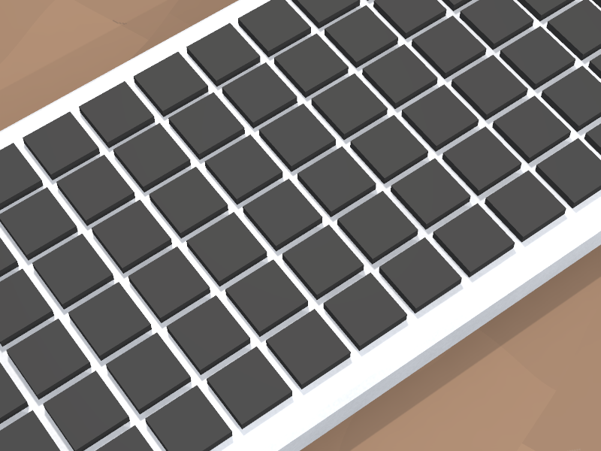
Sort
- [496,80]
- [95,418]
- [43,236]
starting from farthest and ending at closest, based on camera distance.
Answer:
1. [496,80]
2. [43,236]
3. [95,418]

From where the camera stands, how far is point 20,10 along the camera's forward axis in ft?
1.456

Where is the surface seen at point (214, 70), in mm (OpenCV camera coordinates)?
(-26, -46, 410)

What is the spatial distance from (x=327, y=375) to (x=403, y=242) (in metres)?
0.046

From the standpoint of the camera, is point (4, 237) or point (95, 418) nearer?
point (95, 418)

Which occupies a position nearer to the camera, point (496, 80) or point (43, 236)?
point (43, 236)

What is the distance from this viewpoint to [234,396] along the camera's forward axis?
0.354 metres

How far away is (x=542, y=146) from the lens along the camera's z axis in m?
0.395

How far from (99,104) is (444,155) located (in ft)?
0.335

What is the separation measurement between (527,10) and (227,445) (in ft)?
0.558

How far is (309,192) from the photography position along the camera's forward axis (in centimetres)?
39.0

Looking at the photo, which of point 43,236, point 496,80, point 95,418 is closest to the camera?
point 95,418

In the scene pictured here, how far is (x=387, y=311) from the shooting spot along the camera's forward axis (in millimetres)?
367

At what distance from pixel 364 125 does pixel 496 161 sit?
0.131ft

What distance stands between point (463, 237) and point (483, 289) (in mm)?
16

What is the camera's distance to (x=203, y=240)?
1.242ft

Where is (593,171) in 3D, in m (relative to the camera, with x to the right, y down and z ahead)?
(0.083, -0.015, 0.391)

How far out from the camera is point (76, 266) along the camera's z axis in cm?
37.4

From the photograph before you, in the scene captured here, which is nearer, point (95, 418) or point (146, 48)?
point (95, 418)

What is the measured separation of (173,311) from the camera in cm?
36.8

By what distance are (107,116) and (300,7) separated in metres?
0.071

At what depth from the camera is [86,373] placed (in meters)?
0.360

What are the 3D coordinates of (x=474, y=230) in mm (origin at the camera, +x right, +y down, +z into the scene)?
(48, 1, 380)
